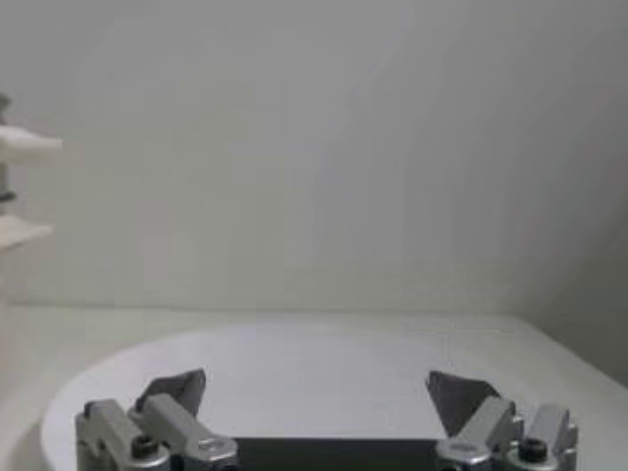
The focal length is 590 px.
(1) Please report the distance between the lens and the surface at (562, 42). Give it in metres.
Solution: About 0.693m.
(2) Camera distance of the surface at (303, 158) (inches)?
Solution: It's 27.1in away.
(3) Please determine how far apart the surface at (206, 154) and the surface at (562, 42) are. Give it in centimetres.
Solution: About 43.4cm apart.
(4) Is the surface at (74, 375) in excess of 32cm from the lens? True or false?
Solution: true
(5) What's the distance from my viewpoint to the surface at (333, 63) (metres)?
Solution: Roughly 0.674m.
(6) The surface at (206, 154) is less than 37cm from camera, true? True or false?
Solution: false
